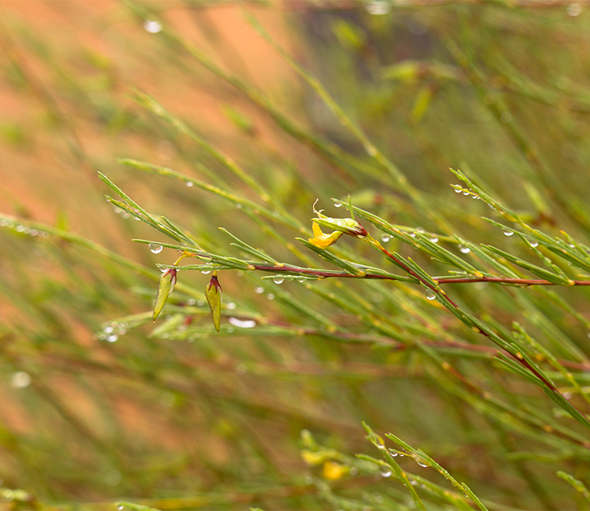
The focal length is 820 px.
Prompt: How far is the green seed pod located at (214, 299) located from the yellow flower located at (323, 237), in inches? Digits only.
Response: 1.3

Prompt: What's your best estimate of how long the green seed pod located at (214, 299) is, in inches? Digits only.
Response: 0.6

